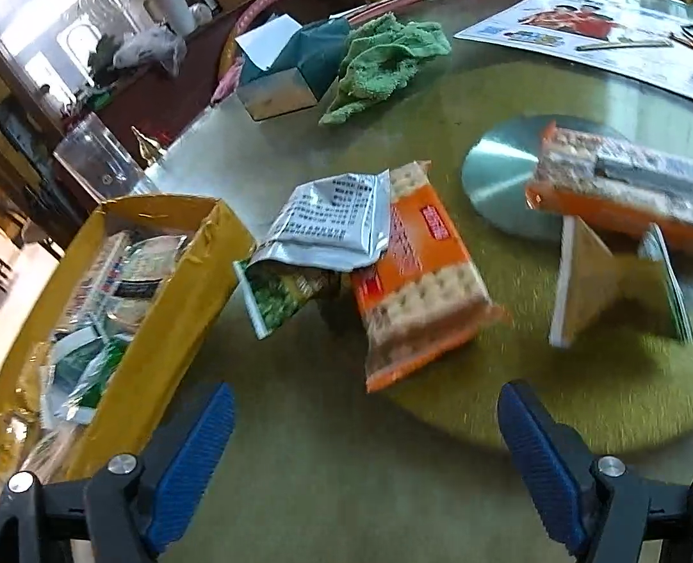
The spot at pixel (141, 24) sits deeper in the scene than the spot at pixel (347, 387), by 86 centimeters.
From where the picture was taken, the spot at pixel (397, 487) is about 17 centimeters away.
The distance from the camera to the spot at pixel (611, 20) is 29 centimeters.
Of the spot at pixel (198, 47) and the spot at pixel (639, 91), the camera is farther from the spot at pixel (198, 47).
Measured from the camera, the spot at pixel (522, 407) is 9 centimeters away.
